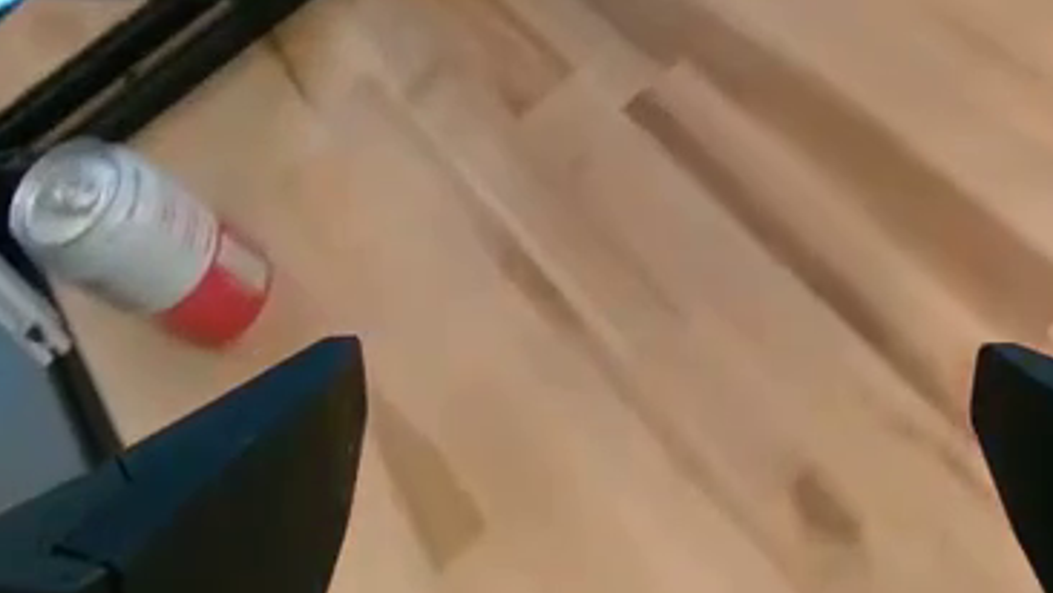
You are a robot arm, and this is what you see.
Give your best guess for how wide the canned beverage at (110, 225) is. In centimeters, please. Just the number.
6.1
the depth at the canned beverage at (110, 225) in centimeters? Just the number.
40.4
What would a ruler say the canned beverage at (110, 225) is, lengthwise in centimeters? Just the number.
12.6
